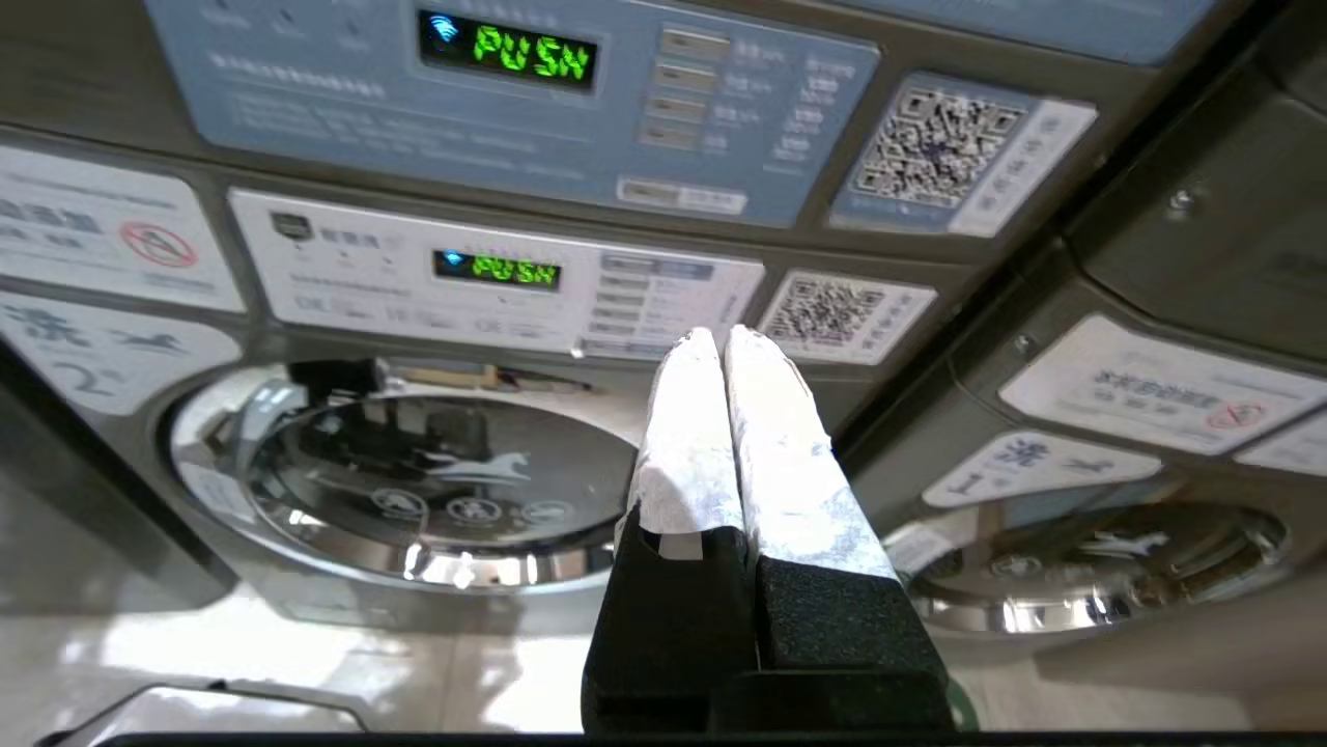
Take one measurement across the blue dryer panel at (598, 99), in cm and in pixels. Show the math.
Real span ≈ 27.8 cm
Edge pixels: (160, 40), (841, 133)
Span in pixels = sqrt((841 - 160)^2 + (133 - 40)^2) = 687 px
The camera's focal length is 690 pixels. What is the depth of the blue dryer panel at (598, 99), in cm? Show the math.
Depth = focal length * real span / span in pixels = 690 * 27.8 / 687 = 27.9 cm
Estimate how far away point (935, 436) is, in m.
0.58
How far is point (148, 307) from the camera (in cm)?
40.8
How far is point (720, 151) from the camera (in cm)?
31.1
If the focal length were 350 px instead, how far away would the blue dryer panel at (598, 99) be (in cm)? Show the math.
Depth = focal length * real span / span in pixels = 350 * 27.8 / 687 = 14.2 cm
